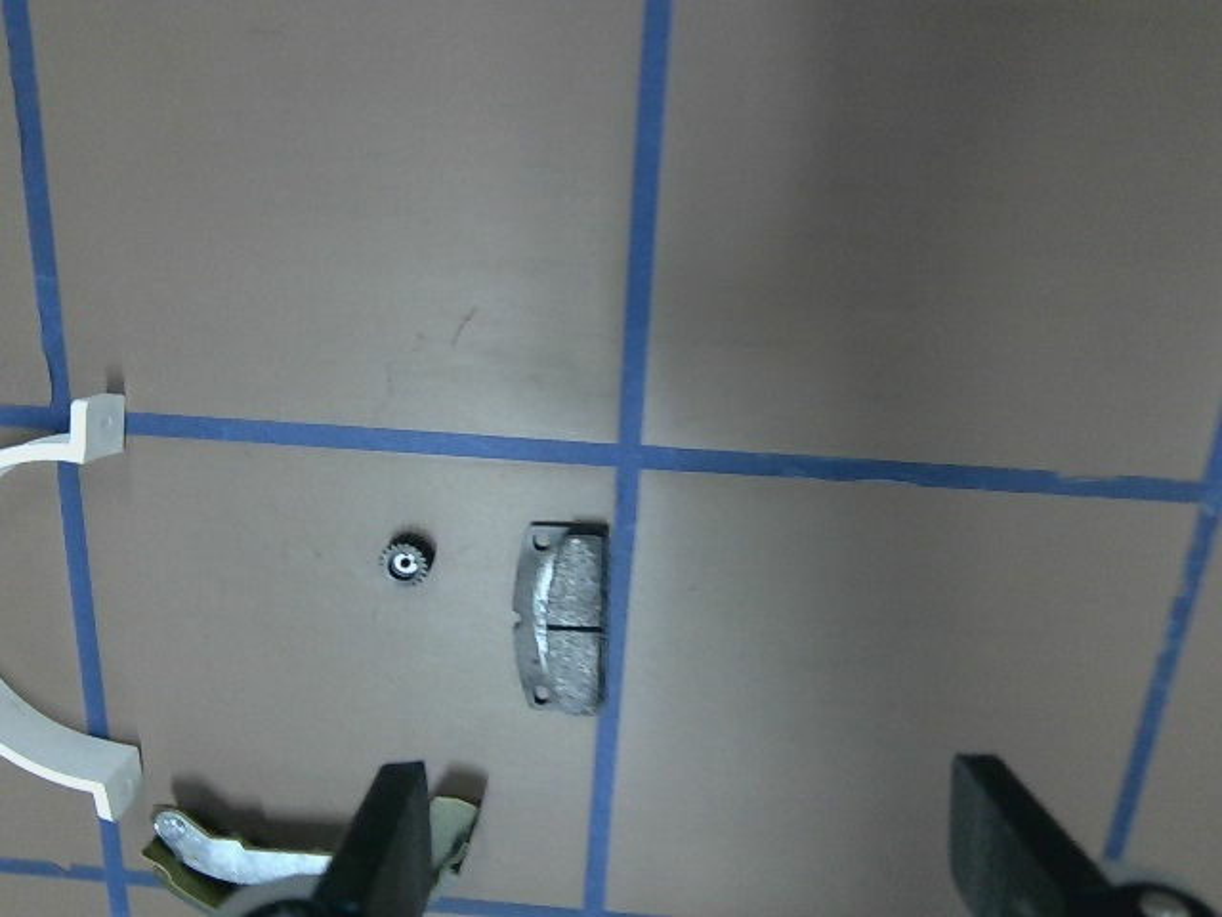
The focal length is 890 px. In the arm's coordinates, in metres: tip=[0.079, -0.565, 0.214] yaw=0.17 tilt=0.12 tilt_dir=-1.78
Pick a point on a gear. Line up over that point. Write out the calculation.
Gear: at (409, 554)
Where the gripper would land: (672, 481)
Error right in the picture ≈ -0.112 m
Error up in the picture ≈ -0.030 m
Picture right, in the arm's axes = (cos(yaw), sin(yaw)) = (cos(0.17), sin(0.17)) = (0.986, 0.169)
Picture up, in the arm's axes = (-sin(yaw), cos(yaw)) = (-0.169, 0.986)
Move = error right × picture right + error up × picture up = -0.112 × (0.986, 0.169) + (-0.030) × (-0.169, 0.986) = (-0.105, -0.049) m
New position = tip + move = (0.079, -0.565) + (-0.105, -0.049) = (-0.026, -0.614) m
Length of the move = √((-0.105)² + (-0.049)²) = 0.116 m
Lined up before moving (within 0.02 m)? 0.116 ≥ 0.02, so no
